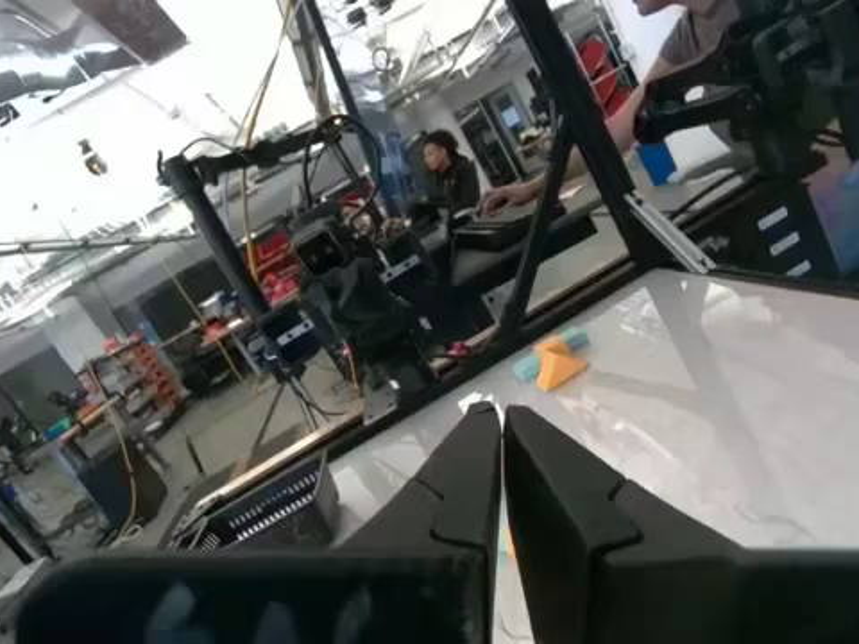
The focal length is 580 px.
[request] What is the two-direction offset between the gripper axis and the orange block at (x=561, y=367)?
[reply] Right: 0.089 m, down: 0.156 m.
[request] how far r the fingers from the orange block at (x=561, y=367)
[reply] 0.419 m.
